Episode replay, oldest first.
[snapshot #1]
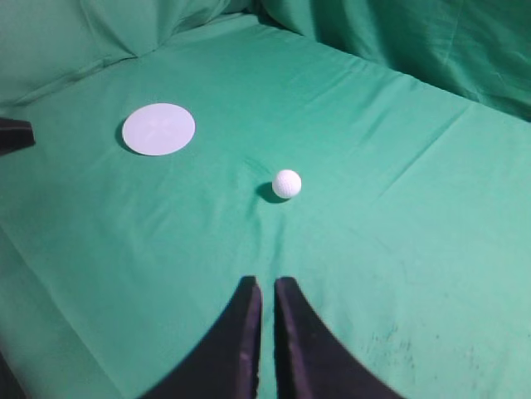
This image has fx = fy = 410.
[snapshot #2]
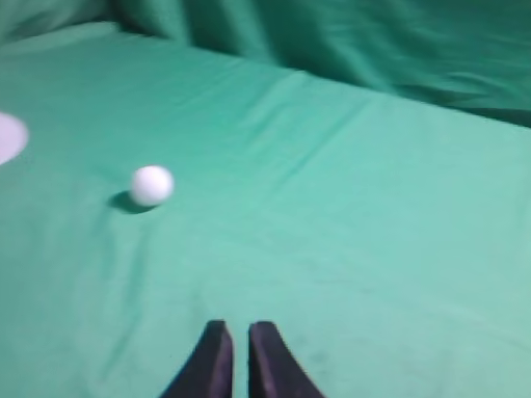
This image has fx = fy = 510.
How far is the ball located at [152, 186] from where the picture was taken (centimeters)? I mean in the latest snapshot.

50.0 centimeters

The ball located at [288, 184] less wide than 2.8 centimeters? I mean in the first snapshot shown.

No

